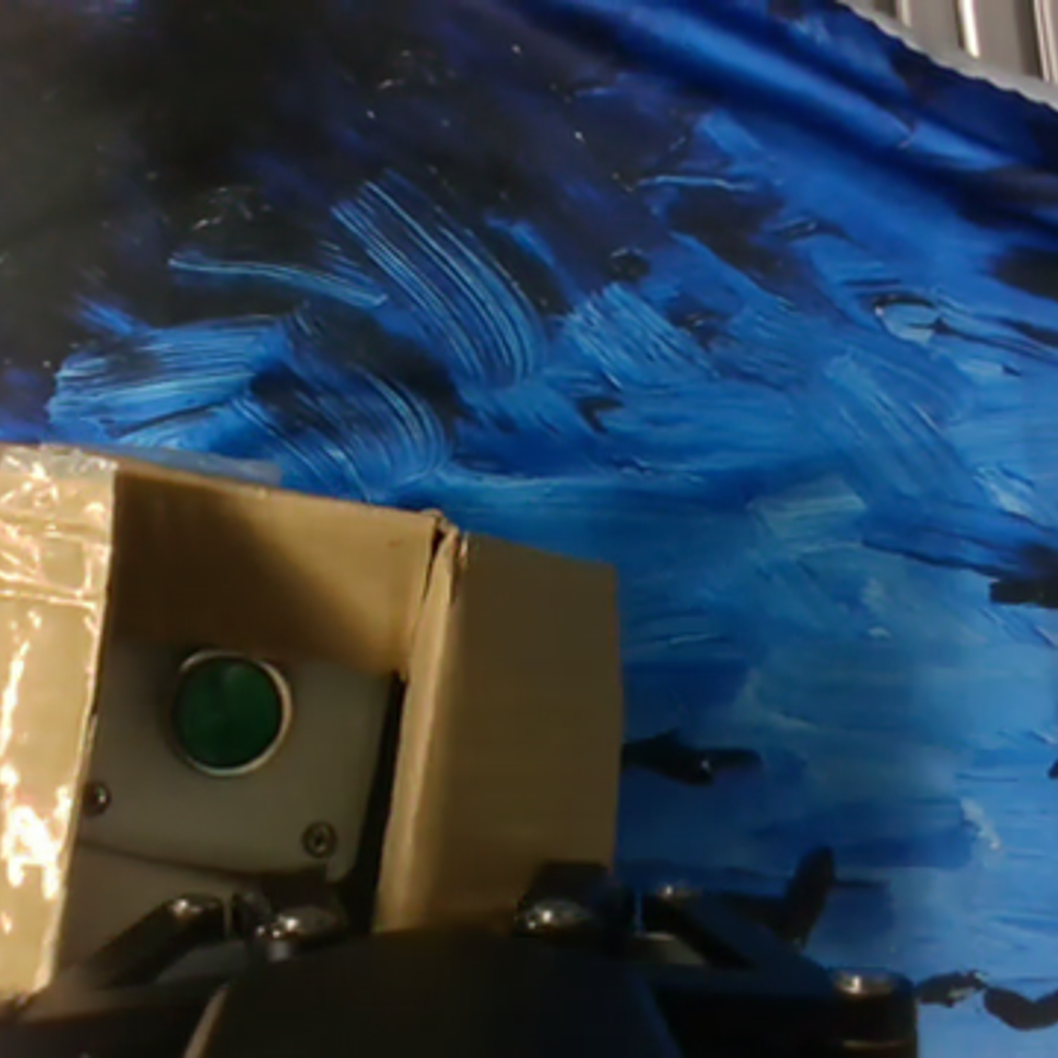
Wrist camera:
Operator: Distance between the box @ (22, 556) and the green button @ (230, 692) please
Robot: I'd say 7.2 centimetres.
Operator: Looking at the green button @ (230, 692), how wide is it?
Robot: Around 2.5 centimetres across.
